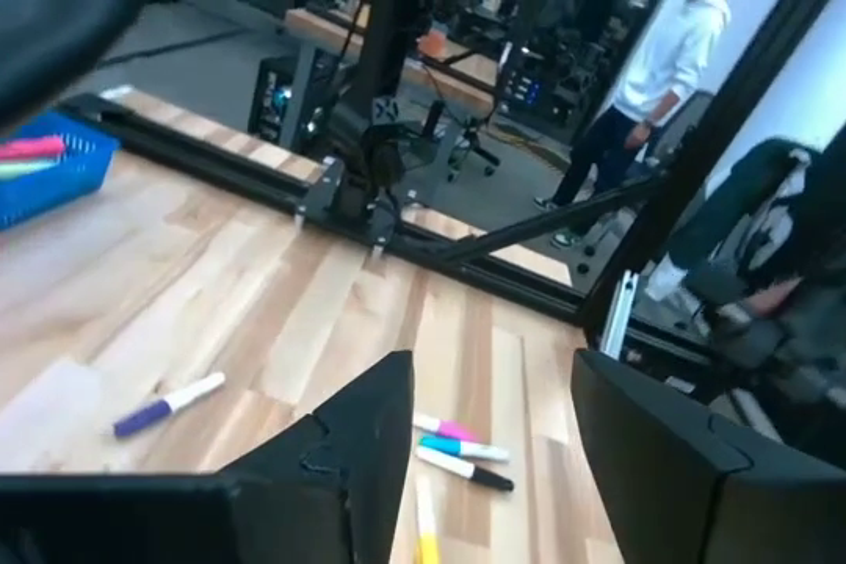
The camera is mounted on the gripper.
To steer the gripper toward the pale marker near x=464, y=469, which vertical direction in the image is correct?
down
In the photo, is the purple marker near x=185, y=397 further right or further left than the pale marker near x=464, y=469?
left
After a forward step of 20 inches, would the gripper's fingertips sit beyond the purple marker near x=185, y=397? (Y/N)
Y
